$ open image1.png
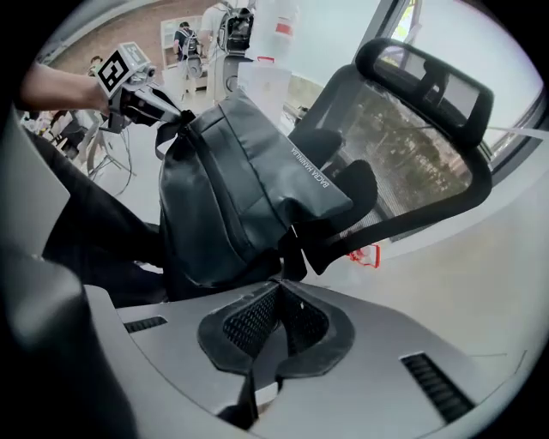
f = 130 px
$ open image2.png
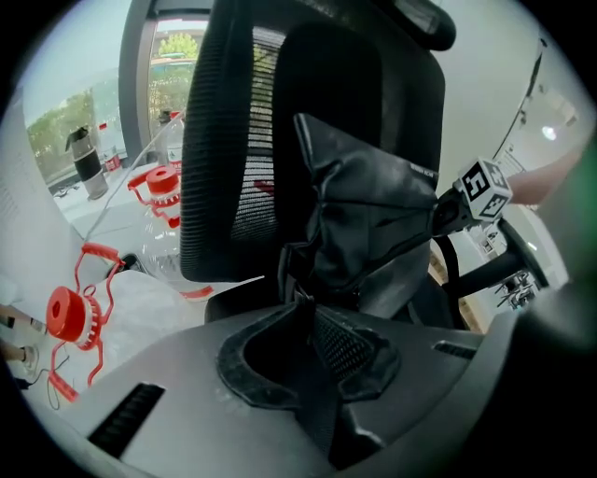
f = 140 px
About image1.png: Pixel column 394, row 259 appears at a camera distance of 0.455 meters.
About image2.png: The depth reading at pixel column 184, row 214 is 0.095 meters.
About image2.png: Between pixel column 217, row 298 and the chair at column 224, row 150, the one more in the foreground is the chair at column 224, row 150.
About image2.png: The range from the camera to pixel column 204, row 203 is 0.097 meters.
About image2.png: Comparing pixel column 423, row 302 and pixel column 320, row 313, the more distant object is pixel column 423, row 302.
